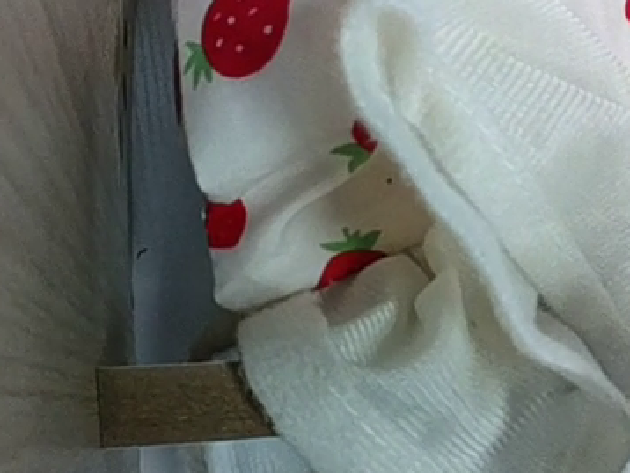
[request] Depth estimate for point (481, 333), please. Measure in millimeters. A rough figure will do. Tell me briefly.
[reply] Relative to the camera, point (481, 333) sits at a depth of 89mm.
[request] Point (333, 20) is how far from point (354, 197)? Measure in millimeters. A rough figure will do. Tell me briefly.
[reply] The segment joining point (354, 197) and point (333, 20) has a length of 27mm.
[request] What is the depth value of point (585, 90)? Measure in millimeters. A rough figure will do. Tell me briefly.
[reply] The depth of point (585, 90) is 85mm.
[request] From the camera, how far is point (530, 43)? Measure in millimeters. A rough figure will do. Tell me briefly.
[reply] From the lens, point (530, 43) is about 82mm away.
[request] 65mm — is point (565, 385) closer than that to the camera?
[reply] no
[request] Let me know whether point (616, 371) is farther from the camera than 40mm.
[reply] yes
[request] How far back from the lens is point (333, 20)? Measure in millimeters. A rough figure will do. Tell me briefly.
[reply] Point (333, 20) lies at roughly 79mm from the camera.
